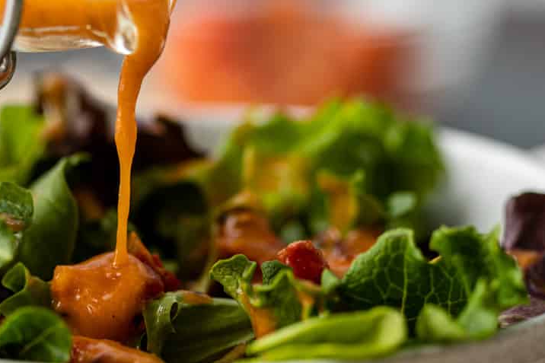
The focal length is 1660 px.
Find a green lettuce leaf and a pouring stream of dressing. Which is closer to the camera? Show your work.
Green lettuce leaf: at (436, 278), depth: about 29.2 cm
Pouring stream of dressing: at (127, 99), depth: about 32.2 cm
Depths: 29.2 < 32.2
Answer: green lettuce leaf
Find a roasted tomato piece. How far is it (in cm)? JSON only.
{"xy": [104, 296], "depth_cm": 31.2}
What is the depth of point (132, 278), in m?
0.32
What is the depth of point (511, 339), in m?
0.28
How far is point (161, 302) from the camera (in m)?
0.31
